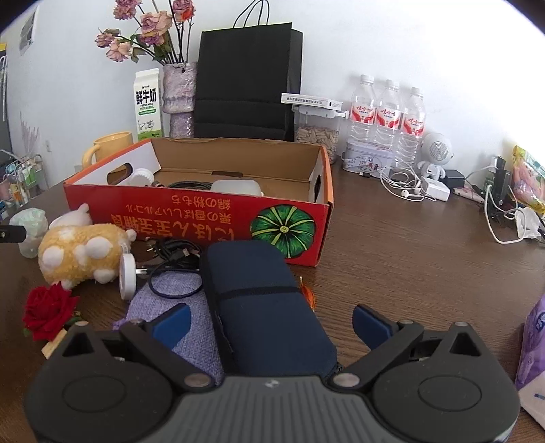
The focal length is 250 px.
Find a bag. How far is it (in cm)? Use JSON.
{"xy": [267, 331], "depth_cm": 14.6}
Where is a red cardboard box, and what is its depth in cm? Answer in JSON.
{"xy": [290, 217], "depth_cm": 21.9}
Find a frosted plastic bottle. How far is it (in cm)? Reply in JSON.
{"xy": [364, 99], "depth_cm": 50.0}
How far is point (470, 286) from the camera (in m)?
0.235
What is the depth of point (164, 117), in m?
0.629
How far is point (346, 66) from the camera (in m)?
0.491
